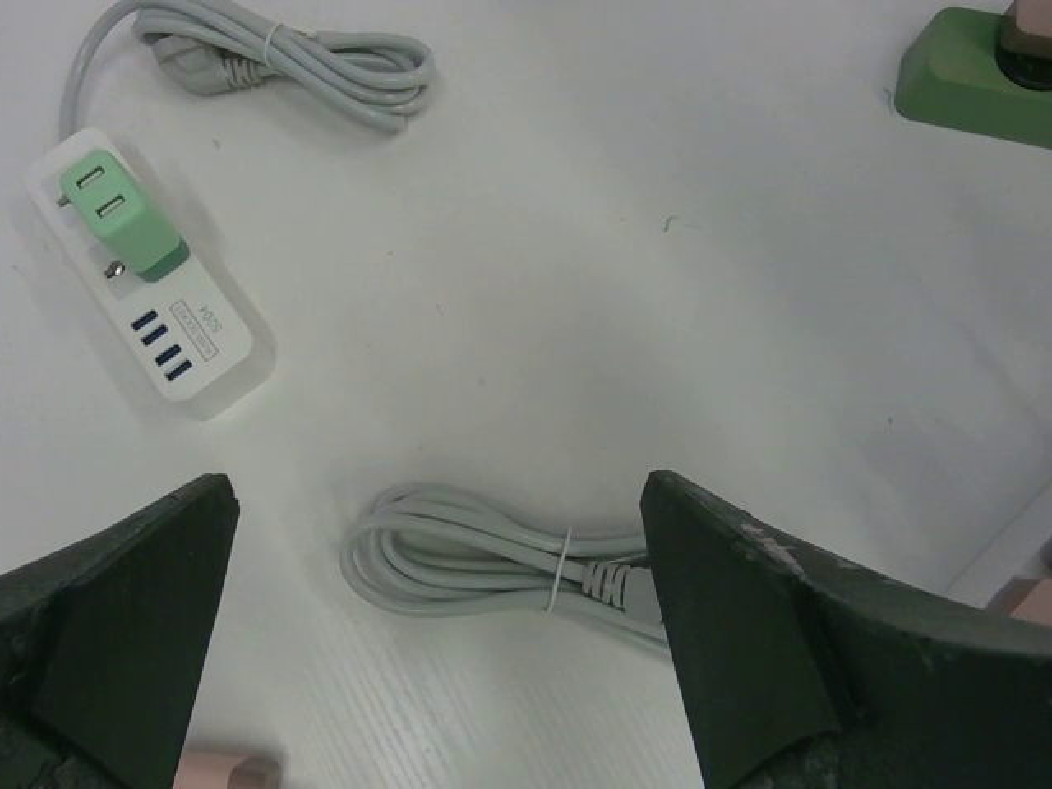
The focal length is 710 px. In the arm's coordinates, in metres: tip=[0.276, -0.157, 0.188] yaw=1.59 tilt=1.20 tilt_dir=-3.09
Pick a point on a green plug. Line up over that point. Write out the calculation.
Green plug: at (124, 217)
Going straight down, the gripper lands at: (479, 561)
Error right in the picture ≈ -0.140 m
Error up in the picture ≈ 0.135 m
Picture right, in the arm's axes = (cos(yaw), sin(yaw)) = (cos(1.59), sin(1.59)) = (-0.019, 1.000)
Picture up, in the arm's axes = (-sin(yaw), cos(yaw)) = (-1.000, -0.019)
Move = error right * picture right + error up * picture up = -0.140 * (-0.019, 1.000) + 0.135 * (-1.000, -0.019) = (-0.132, -0.143) m
Target = tip + move = (0.276, -0.157) + (-0.132, -0.143) = (0.144, -0.300) m
Length of the move = sqrt((-0.132)^2 + (-0.143)^2) = 0.195 m
Lined up to begin with (within 0.02 m)? 0.195 >= 0.02, so no
